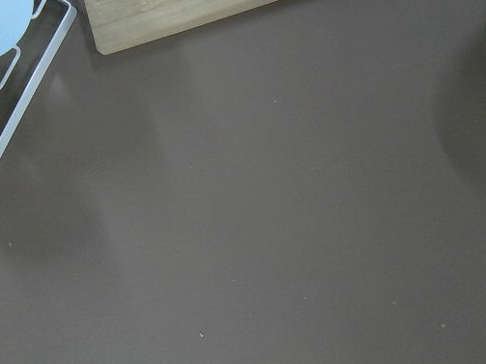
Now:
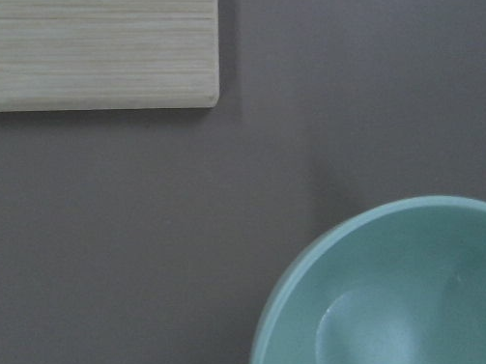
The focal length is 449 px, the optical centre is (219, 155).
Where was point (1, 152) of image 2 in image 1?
[351, 1]
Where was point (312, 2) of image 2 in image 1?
out of view
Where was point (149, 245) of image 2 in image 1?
[452, 29]
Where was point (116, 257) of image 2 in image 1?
[434, 40]
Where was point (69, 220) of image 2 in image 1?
[401, 27]
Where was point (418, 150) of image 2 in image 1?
out of view
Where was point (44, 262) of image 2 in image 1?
[394, 53]
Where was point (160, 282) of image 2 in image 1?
[465, 48]
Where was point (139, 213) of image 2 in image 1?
[440, 13]
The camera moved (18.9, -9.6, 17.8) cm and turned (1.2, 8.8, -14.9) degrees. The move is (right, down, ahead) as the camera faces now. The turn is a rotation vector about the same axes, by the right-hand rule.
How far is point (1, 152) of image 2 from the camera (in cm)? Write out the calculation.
In image 1: (351, 1)
Lens distortion: small
Without the rotation = (351, 1) rotated by (-1.2, -8.8, 14.9) degrees = (311, 46)
Disparity in x = 311 − 1 = 310 px
Pixels from centre = 311 − 219 = 92 px
Depth = (focal length × move right − pixels from centre × move ahead) ÷ disparity = (449 × 18.9 − 92 × 17.8) ÷ 310 = (8486.1 − 1637.6) ÷ 310 = 6848.5 ÷ 310 = 22.1 cm
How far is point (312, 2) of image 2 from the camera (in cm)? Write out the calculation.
In image 1: out of view, so can't triangulate
Depth ≈ 24.1 cm
